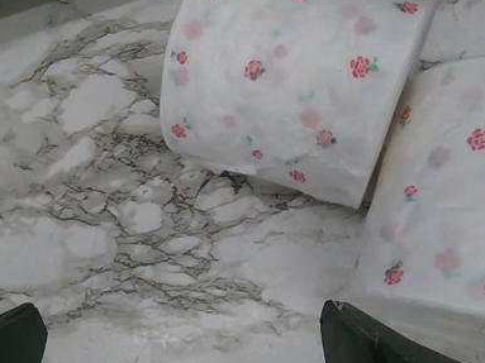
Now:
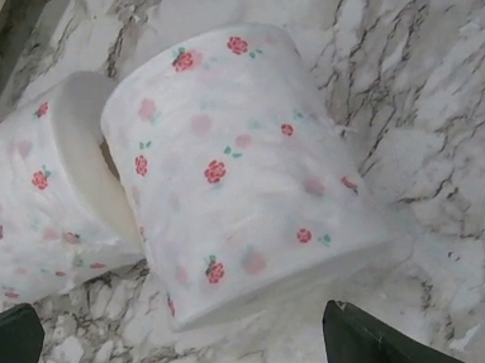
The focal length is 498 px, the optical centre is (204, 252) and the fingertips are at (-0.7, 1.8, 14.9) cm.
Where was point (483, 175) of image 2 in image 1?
out of view
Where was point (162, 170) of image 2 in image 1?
out of view
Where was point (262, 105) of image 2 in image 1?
out of view
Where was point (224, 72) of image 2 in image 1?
out of view
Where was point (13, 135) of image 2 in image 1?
[355, 3]
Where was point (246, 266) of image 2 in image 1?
out of view
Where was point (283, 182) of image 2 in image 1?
out of view
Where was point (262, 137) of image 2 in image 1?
out of view
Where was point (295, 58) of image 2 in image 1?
out of view
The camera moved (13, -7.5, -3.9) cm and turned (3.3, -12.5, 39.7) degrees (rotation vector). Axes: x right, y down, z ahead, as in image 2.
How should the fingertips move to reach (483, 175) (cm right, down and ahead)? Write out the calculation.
Same point in image 1: out of view, so can't triangulate
Depth by eye ~ 24.6 cm
Right of the camera = (x - centre x) * depth / focal length = (483 - 204) * 24.6 / 498 = 13.8 cm
Down from the camera = (y - centre y) * depth / focal length = (175 - 252) * 24.6 / 498 = -3.8 cm
From the fingertips = (right, down, depth) - fingertips = (13.8, -3.8, 24.6) - (-0.7, 1.8, 14.9) = (14.5, -5.6, 9.7) cm
Would the fingertips close on that exact spot? no
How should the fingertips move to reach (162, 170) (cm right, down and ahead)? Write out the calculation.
Same point in image 1: out of view, so can't triangulate
Depth by eye ~ 21.7 cm
Right of the camera = (x - centre x) * depth / focal length = (162 - 204) * 21.7 / 498 = -1.8 cm
Down from the camera = (y - centre y) * depth / focal length = (170 - 252) * 21.7 / 498 = -3.6 cm
From the fingertips = (right, down, depth) - fingertips = (-1.8, -3.6, 21.7) - (-0.7, 1.8, 14.9) = (-1.1, -5.4, 6.8) cm
Would the fingertips close on that exact spot? no
